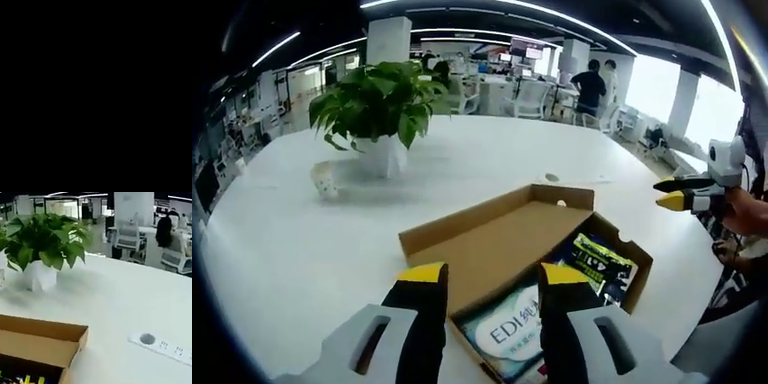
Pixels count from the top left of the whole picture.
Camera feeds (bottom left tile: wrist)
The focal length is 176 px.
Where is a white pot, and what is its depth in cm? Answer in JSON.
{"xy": [41, 277], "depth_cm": 64.6}
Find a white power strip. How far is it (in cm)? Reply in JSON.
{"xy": [184, 356], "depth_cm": 34.1}
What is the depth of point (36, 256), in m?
0.566
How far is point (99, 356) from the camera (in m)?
0.368
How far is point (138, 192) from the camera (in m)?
4.252
